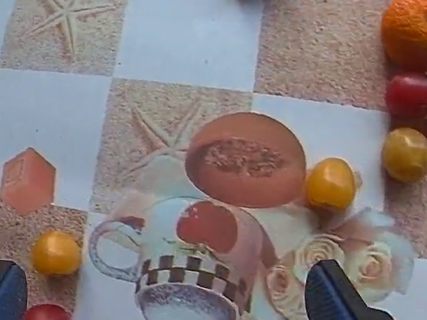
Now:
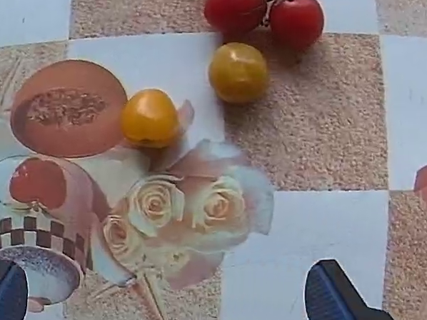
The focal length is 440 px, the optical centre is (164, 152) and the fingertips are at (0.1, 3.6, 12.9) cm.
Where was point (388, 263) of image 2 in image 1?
out of view
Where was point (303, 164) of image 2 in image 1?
out of view
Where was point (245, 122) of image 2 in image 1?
[400, 196]
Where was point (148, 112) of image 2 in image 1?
[335, 180]
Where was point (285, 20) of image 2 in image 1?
out of view
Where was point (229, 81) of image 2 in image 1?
[405, 165]
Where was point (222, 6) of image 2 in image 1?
[405, 95]
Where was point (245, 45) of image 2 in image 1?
[417, 132]
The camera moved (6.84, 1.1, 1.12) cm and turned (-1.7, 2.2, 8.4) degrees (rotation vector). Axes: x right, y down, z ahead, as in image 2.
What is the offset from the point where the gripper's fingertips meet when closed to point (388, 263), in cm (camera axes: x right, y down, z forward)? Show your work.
Match in image 1: out of view, so can't triangulate
Depth ≈ 15.4 cm
Right of the camera ≈ 8.8 cm
Down from the camera ≈ 4.4 cm
From the fingertips = (right, down, depth) − fingertips = (8.8, 4.4, 15.4) − (0.1, 3.6, 12.9) = (8.7, 0.8, 2.5) cm
Between the fingers? no
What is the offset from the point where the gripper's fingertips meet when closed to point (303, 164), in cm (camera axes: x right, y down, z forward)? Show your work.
Match in image 1: out of view, so can't triangulate
Depth ≈ 16.3 cm
Right of the camera ≈ 5.3 cm
Down from the camera ≈ 0.4 cm
From the fingertips = (right, down, depth) − fingertips = (5.3, 0.4, 16.3) − (0.1, 3.6, 12.9) = (5.2, -3.2, 3.4) cm
Between the fingers? no
